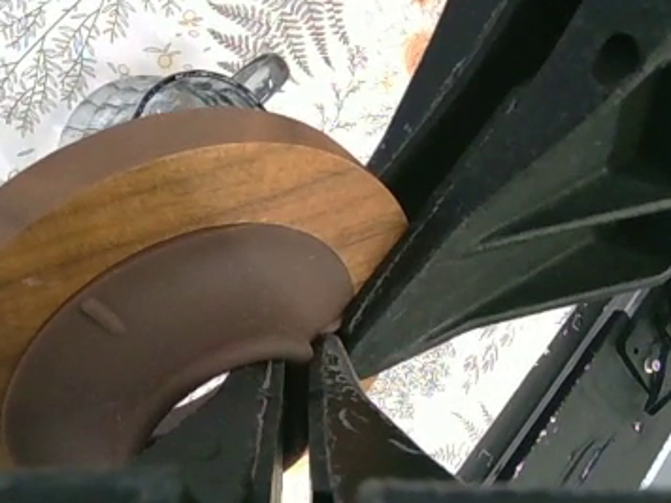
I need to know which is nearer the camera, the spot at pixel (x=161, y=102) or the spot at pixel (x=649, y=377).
the spot at pixel (x=161, y=102)

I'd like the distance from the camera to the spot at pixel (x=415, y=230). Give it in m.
around 0.143 meters

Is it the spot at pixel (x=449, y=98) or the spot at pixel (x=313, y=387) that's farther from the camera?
the spot at pixel (x=449, y=98)

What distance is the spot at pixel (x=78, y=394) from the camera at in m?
around 0.116 meters

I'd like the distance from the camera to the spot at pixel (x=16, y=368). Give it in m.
around 0.113 meters

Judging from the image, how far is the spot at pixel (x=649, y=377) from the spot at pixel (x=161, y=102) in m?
around 0.499 meters

